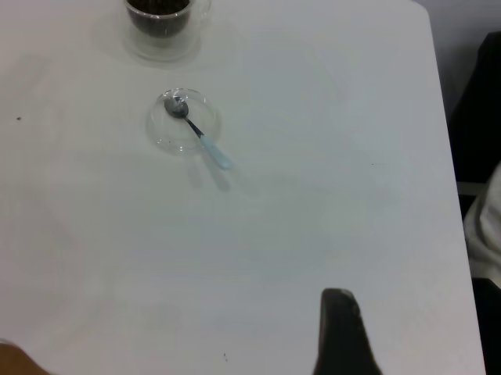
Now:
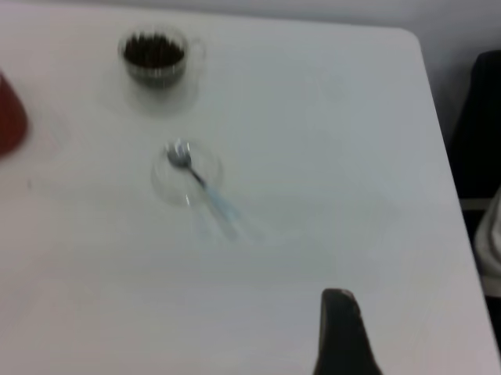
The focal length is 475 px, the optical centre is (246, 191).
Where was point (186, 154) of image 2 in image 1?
[184, 105]
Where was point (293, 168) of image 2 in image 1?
[292, 127]
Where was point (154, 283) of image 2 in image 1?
[142, 228]
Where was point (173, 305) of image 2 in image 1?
[160, 251]
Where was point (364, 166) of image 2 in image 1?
[364, 131]
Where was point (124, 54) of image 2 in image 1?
out of view
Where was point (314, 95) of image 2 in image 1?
[319, 57]
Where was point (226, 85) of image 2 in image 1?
[230, 39]
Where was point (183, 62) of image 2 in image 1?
[188, 8]
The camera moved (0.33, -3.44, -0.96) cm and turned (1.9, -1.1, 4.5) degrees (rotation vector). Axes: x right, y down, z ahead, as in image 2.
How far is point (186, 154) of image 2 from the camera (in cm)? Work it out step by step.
In image 1: (184, 105)
Lens distortion: small
Without the rotation = (184, 105) rotated by (-1.9, 1.1, -4.5) degrees = (188, 126)
Shift in y = 126 - 154 = -28 px
Pixels from centre = 126 - 191 = -65 px
Depth = (focal length × move down - pixels from centre × move ahead) / shift = (475 × (-3.44) - (-65) × (-0.96)) / (-28) = (-1634 - 62.4) / (-28) = -1696.4 / (-28) = 60.6 cm
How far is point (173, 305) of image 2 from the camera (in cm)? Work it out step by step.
In image 1: (160, 251)
Lens distortion: small
Without the rotation = (160, 251) rotated by (-1.9, 1.1, -4.5) degrees = (175, 273)
Shift in y = 273 - 305 = -32 px
Pixels from centre = 273 - 191 = 82 px
Depth = (focal length × move down - pixels from centre × move ahead) / shift = (475 × (-3.44) - 82 × (-0.96)) / (-32) = (-1634 - (-78.72)) / (-32) = -1555.28 / (-32) = 48.6 cm
